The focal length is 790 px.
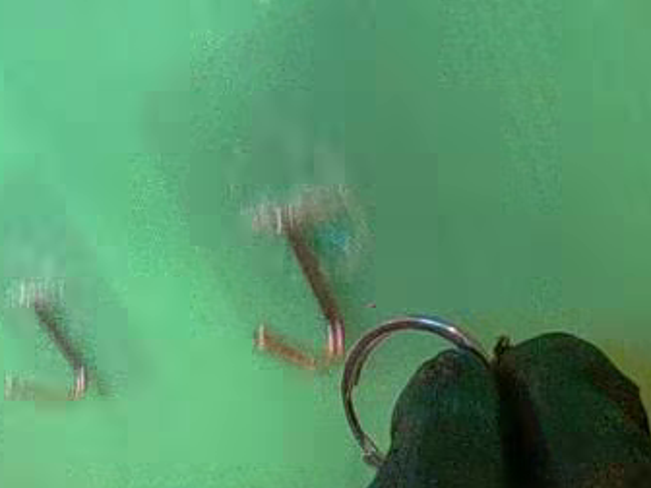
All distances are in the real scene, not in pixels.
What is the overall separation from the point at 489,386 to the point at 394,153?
35 millimetres

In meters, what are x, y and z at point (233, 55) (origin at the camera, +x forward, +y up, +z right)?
(0.118, 0.027, -0.013)

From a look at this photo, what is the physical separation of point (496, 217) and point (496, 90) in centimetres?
1.7

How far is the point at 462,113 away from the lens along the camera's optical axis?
9.8 centimetres

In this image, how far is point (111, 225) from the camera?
0.158 m

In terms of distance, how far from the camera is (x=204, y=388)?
0.166 meters

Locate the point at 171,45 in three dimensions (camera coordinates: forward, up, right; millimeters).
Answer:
(125, 30, -23)

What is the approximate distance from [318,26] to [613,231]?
4.7 cm

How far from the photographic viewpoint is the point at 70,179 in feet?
0.523

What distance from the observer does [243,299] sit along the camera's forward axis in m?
0.143

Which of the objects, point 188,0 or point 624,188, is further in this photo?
point 188,0

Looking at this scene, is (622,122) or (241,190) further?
(241,190)

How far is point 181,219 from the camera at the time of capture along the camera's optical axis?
5.65 inches

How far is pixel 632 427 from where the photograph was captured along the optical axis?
0.255 ft

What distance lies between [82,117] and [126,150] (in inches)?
0.42

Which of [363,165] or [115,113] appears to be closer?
[363,165]

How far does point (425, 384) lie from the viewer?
0.093 meters

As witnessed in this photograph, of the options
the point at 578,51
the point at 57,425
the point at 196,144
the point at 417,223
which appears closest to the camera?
the point at 578,51

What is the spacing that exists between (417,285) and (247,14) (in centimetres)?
4.5

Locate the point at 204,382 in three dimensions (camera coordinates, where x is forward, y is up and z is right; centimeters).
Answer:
(16.5, -2.9, -2.4)

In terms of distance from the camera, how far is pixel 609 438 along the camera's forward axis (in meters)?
0.071

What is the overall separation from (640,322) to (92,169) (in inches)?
4.08

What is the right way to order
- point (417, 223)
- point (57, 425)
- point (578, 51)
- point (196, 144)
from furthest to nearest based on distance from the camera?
point (57, 425) > point (196, 144) > point (417, 223) > point (578, 51)
